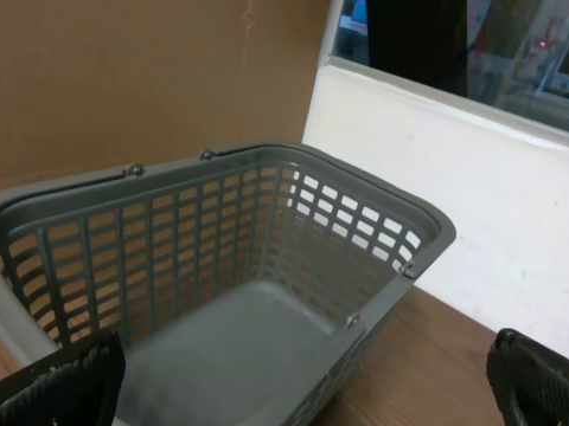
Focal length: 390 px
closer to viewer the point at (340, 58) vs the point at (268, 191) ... The point at (268, 191)
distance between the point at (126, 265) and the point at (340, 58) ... 60.4 centimetres
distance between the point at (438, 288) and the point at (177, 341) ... 51.6 centimetres
